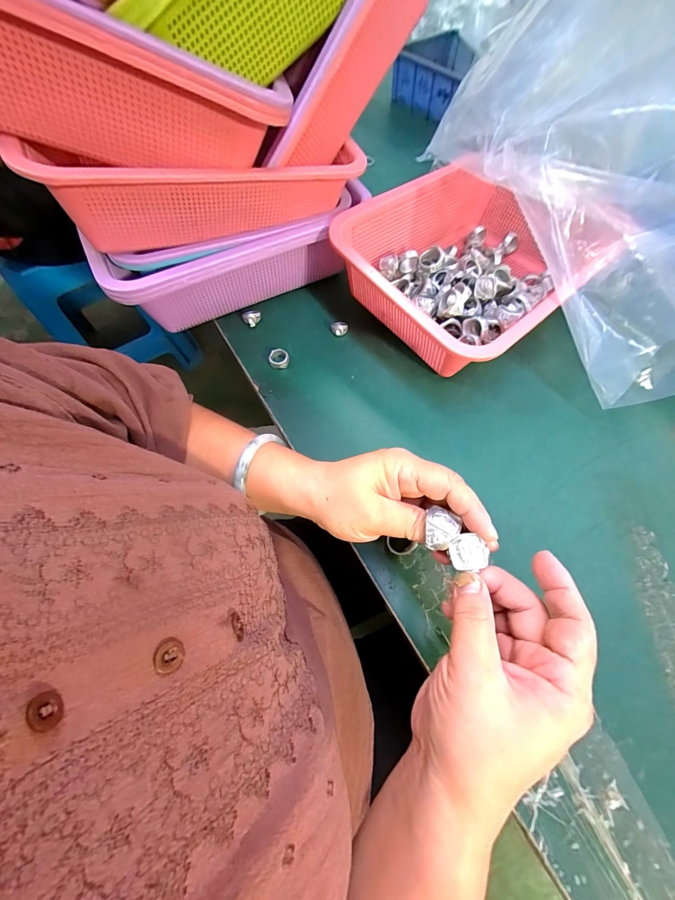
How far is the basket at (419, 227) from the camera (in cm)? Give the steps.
Opposite edges: (404, 183), (486, 362)
Actual size: about 23.1 cm
Size in pixels = sqrt((486 - 404)^2 + (362 - 183)^2) = 197 px
Focal length: about 330 px
Distance from the camera = focal length * actual size / size in pixels = 330 * 23.1 / 197 = 38.7 cm
